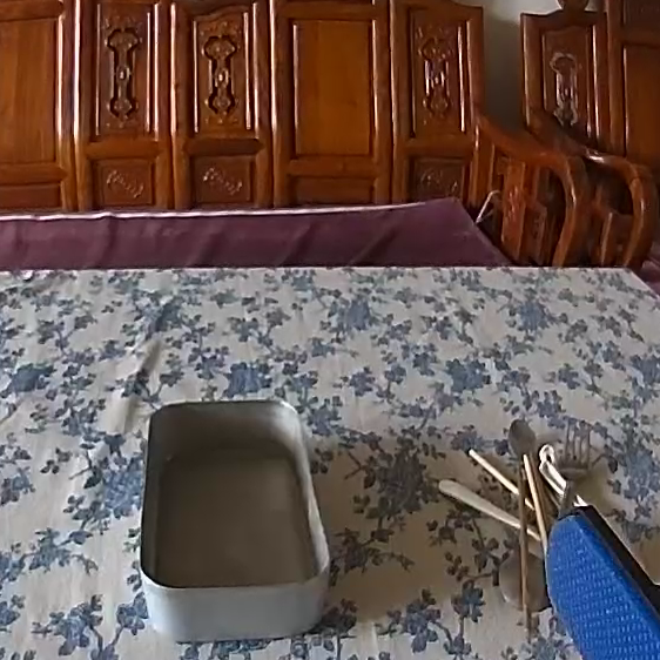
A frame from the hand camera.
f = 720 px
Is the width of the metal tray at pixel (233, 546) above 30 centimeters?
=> No
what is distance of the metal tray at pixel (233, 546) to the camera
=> 20.5 inches from the camera.
